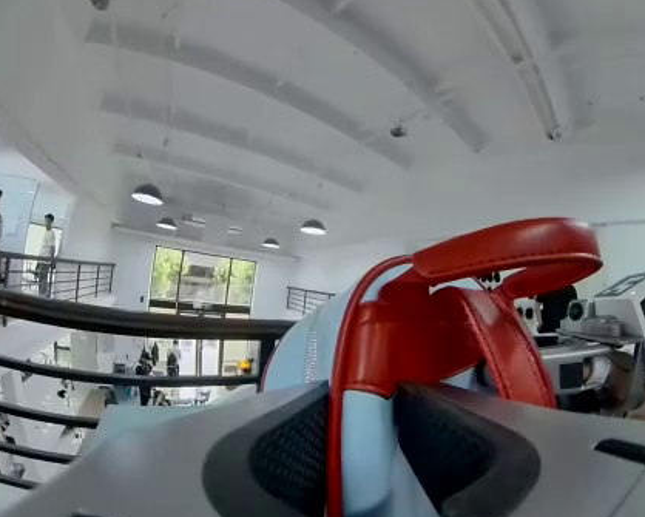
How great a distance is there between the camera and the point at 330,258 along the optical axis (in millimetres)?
7001

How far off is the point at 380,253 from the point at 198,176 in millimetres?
4986

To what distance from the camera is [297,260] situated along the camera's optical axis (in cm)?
833.8

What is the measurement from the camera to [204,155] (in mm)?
4979

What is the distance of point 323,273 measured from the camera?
7262 millimetres

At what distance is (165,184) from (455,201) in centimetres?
711.7

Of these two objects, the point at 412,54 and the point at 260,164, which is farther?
the point at 260,164

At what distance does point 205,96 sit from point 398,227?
4399 mm

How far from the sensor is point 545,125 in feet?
6.274

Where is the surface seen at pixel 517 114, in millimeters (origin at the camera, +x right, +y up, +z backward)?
(2586, 2084, -2223)

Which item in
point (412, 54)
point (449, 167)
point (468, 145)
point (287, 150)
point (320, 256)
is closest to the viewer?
point (412, 54)

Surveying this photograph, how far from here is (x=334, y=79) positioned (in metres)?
2.805

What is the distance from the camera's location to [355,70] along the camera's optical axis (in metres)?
2.553

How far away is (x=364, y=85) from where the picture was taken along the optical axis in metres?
2.784

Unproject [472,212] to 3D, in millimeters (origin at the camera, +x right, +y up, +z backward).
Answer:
(2518, 825, -3382)

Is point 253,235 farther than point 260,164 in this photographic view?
Yes

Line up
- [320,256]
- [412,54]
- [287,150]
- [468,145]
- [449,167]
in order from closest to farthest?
1. [412,54]
2. [468,145]
3. [449,167]
4. [287,150]
5. [320,256]

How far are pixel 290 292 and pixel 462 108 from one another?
727.0 centimetres

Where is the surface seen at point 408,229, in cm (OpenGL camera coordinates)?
(178.1, 63.5, -464.5)

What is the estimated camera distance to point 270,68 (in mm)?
2784

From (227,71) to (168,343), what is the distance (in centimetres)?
777.8

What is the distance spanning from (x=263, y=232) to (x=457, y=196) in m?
5.898

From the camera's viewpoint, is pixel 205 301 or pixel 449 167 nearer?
pixel 449 167
